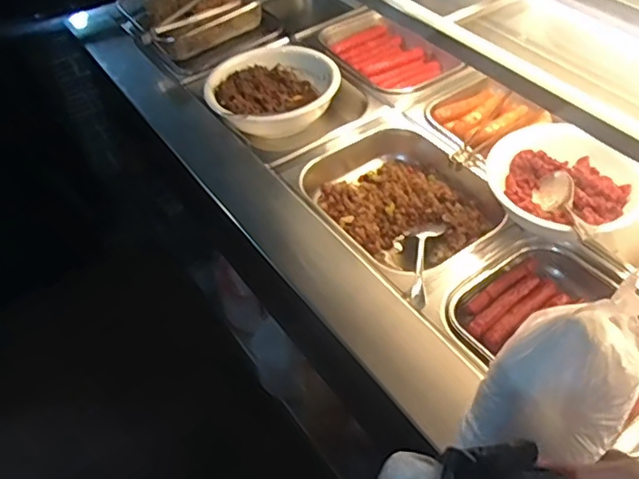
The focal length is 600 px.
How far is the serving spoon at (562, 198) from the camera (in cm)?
80.2
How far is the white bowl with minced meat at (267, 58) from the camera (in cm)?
115.7
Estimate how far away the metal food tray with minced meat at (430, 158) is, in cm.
97.8
